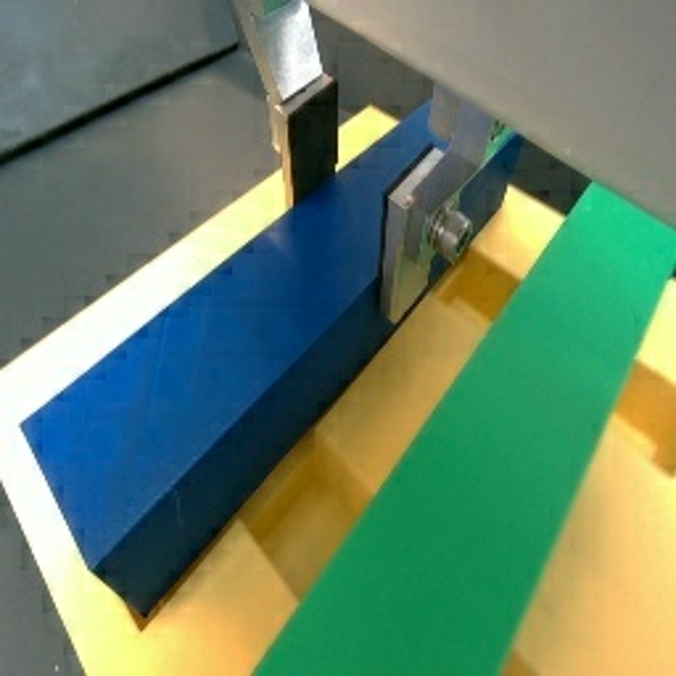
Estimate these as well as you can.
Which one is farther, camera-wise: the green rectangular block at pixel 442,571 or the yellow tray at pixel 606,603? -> The yellow tray.
